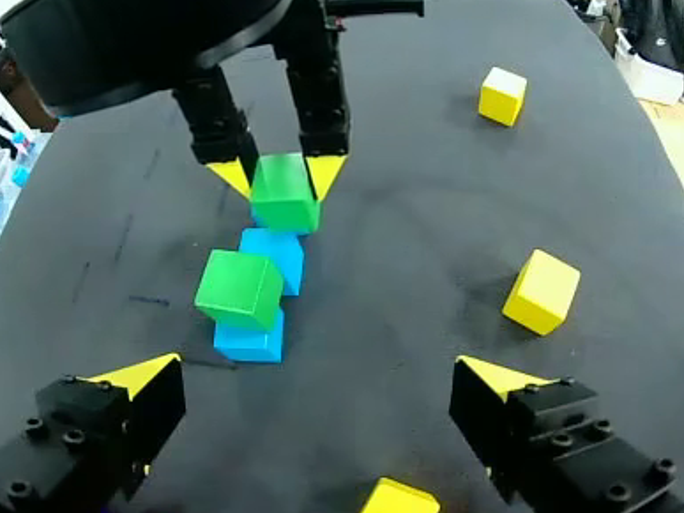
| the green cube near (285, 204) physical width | 31 mm |
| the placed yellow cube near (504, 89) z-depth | 237 mm |
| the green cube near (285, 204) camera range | 182 mm |
